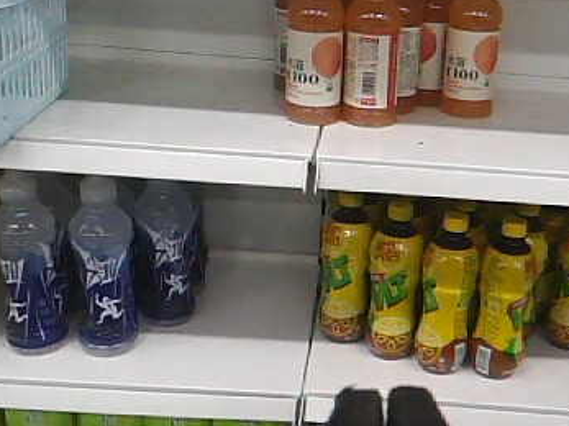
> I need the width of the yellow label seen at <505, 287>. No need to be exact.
6 cm.
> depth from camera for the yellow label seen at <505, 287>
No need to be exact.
96 cm.
